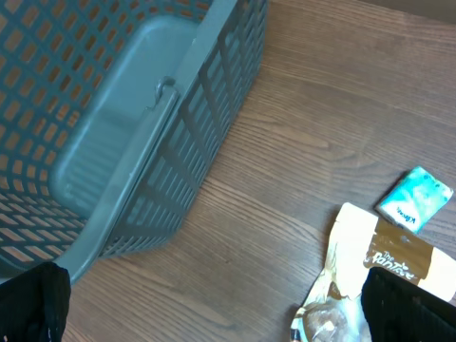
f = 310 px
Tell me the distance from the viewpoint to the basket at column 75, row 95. The depth is 46.9 centimetres.
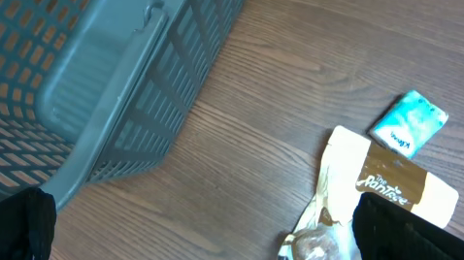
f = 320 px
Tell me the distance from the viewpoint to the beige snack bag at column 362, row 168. The depth is 35.9 centimetres.
